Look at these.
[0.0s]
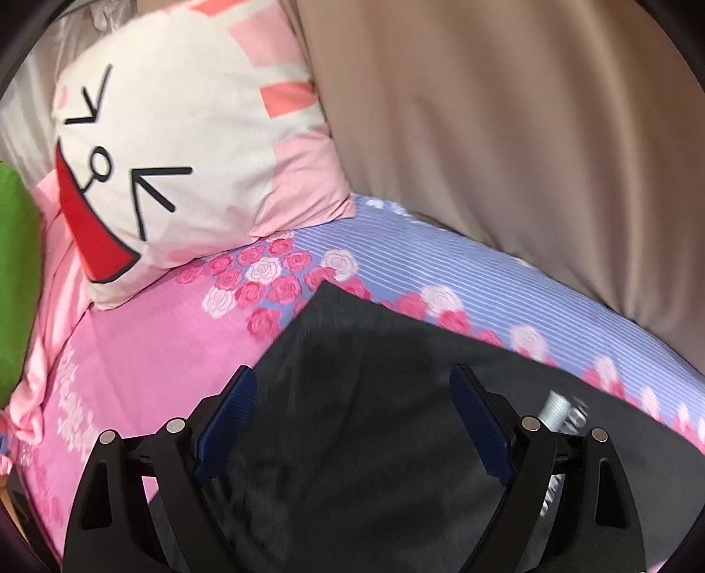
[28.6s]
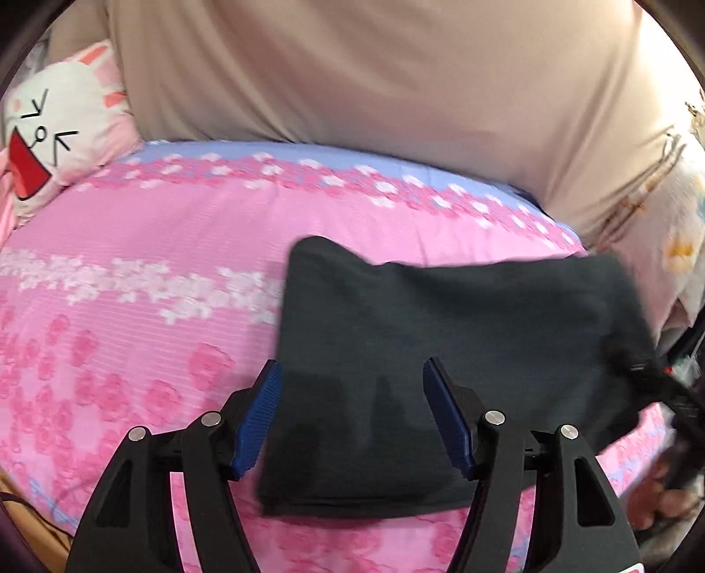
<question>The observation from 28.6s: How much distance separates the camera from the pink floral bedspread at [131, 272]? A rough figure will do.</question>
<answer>Seen from the camera, the pink floral bedspread at [131, 272] lies at a depth of 22 cm.</answer>
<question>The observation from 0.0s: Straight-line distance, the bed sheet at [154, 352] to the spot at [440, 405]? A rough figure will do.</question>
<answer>distance from the bed sheet at [154, 352] to the spot at [440, 405] is roughly 25 cm</answer>
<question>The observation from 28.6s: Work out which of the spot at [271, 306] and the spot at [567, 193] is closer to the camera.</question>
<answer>Between the spot at [271, 306] and the spot at [567, 193], the one closer to the camera is the spot at [271, 306].</answer>
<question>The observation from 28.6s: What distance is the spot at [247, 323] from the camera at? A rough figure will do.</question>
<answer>The photo places the spot at [247, 323] at a depth of 22 cm.</answer>
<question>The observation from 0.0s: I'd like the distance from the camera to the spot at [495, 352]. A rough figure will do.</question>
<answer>The scene depth at the spot at [495, 352] is 19 cm.</answer>
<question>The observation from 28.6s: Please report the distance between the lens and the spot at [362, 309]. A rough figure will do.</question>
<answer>The spot at [362, 309] appears at a camera distance of 21 cm.</answer>
